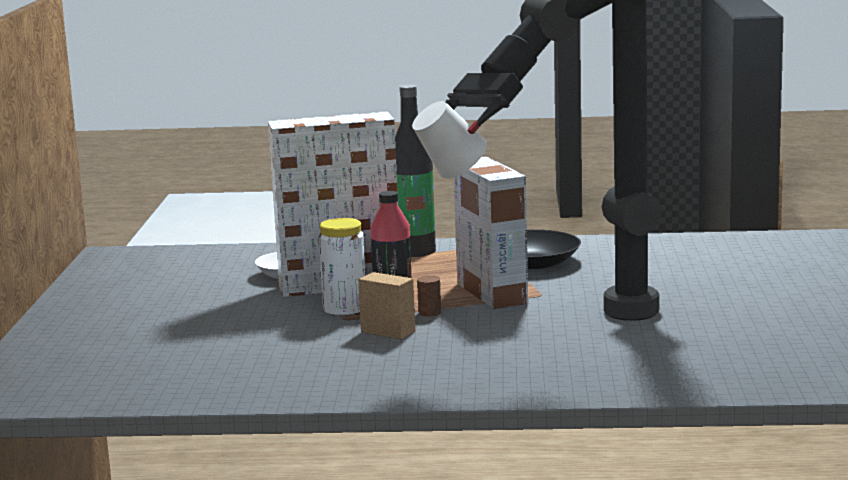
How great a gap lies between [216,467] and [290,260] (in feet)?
3.609

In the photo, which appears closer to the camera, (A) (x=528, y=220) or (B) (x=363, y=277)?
(B) (x=363, y=277)

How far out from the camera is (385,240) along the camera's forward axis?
246.7 cm

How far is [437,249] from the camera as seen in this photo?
2.792 meters

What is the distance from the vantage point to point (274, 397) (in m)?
2.131

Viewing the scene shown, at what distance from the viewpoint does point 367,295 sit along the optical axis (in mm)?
2350

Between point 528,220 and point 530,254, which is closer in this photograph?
point 530,254

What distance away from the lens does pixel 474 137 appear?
2215 millimetres

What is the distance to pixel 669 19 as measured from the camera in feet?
14.083

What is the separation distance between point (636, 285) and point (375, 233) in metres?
0.423

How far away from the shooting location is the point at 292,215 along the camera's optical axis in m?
2.520

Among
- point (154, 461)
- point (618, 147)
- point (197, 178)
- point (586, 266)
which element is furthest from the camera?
point (197, 178)

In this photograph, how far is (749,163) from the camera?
3498 mm

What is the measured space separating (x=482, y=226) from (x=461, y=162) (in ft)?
0.859

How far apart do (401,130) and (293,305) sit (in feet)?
1.296

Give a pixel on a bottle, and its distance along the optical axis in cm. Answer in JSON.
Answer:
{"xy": [390, 238], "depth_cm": 246.5}

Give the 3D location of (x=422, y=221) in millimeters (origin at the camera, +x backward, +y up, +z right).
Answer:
(-2733, 33, -3)

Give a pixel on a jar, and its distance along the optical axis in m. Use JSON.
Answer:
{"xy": [341, 265], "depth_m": 2.416}

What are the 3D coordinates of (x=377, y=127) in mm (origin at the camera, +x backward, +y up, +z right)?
(-2510, 183, -76)
